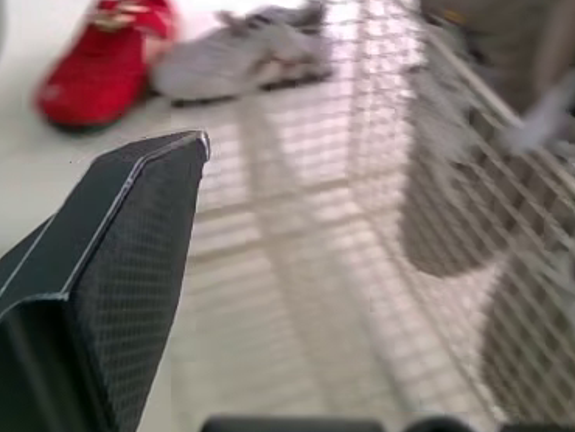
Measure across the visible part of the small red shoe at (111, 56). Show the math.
True size ≈ 6.7 cm
Endpoints: (79, 37), (148, 79)
Size in the image = √((148 - 79)² + (79 - 37)²) = 81 px
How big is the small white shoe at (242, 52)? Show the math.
True size ≈ 14.5 cm
Endpoints: (154, 68), (326, 37)
Size in the image = √((326 - 154)² + (68 - 37)²) = 175 px
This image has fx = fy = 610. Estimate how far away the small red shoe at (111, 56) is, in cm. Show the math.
Depth = focal length · true size / size in the image = 610 · 6.7 / 81 = 50.5 cm
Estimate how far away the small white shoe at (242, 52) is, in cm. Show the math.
Depth = focal length · true size / size in the image = 610 · 14.5 / 175 = 50.5 cm
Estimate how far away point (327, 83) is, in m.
0.552
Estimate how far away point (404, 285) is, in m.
0.383
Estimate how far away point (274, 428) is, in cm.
4.8
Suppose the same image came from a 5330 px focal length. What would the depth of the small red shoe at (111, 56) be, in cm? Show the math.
Depth = focal length · true size / size in the image = 5330 · 6.7 / 81 = 440.9 cm
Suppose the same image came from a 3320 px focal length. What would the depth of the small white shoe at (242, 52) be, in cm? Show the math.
Depth = focal length · true size / size in the image = 3320 · 14.5 / 175 = 275.1 cm
